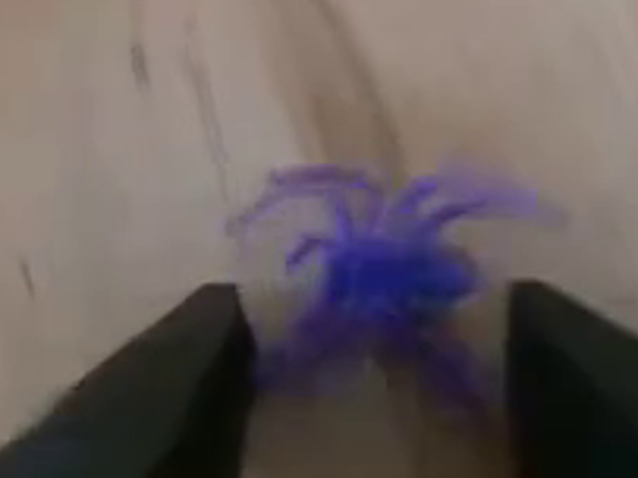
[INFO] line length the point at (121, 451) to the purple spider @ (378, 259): 0.04 meters
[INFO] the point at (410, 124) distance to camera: 0.11 meters
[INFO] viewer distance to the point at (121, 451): 0.07 meters
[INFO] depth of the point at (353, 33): 0.11 meters
